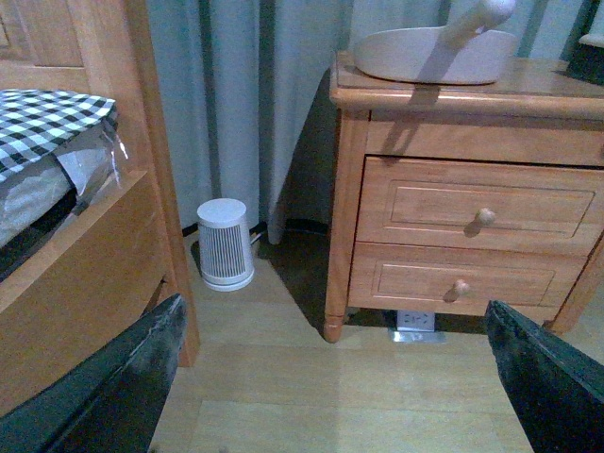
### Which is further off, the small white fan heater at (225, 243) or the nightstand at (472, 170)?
The small white fan heater

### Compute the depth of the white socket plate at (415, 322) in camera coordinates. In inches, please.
~32.7 in

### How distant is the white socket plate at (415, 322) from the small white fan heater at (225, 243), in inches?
~18.2 in

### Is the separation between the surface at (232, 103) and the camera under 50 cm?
Nope

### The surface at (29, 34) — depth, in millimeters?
~445 mm

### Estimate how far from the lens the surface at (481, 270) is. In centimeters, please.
~64.8 cm

